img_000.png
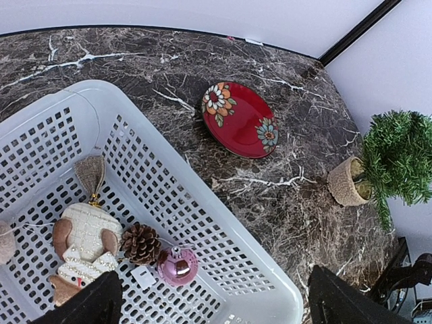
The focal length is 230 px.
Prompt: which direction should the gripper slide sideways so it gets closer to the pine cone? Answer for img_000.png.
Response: Left

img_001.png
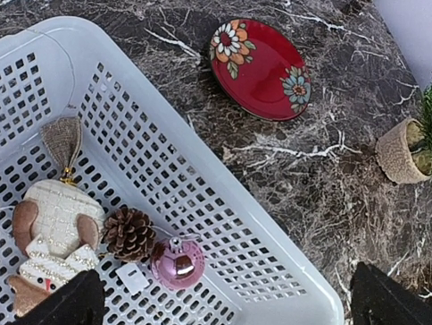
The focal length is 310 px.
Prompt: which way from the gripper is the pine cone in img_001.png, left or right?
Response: Left

